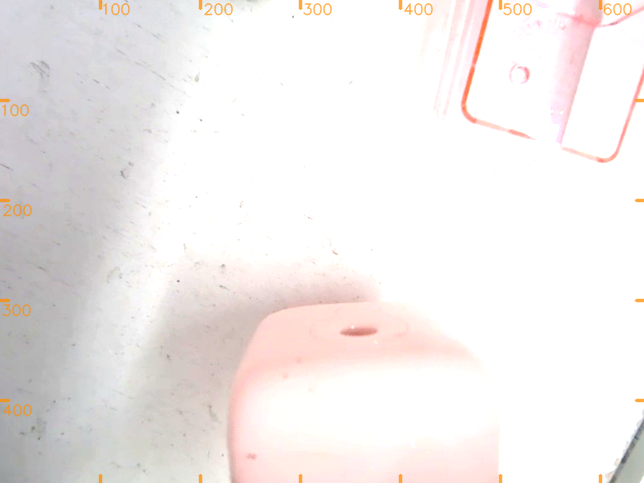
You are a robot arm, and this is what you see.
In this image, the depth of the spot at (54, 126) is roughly 5.7 inches.
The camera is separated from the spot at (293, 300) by 5.9 inches.
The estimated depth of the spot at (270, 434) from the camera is 3.0 inches.
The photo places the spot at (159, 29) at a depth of 5.7 inches.
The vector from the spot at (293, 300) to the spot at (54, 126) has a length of 3.8 inches.
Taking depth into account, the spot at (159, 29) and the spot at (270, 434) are 5.0 inches apart.
